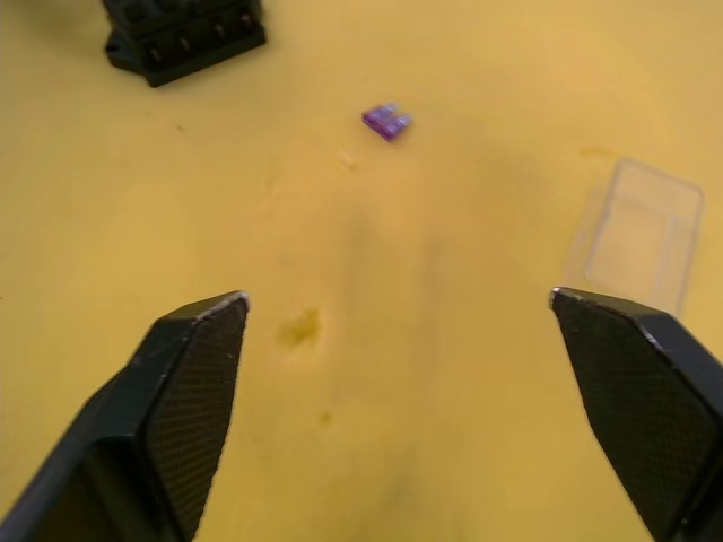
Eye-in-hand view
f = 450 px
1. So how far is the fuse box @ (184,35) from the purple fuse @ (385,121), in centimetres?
10.3
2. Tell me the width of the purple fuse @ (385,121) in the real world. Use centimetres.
1.9
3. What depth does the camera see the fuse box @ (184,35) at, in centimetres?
20.6
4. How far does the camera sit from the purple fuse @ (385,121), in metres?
0.209
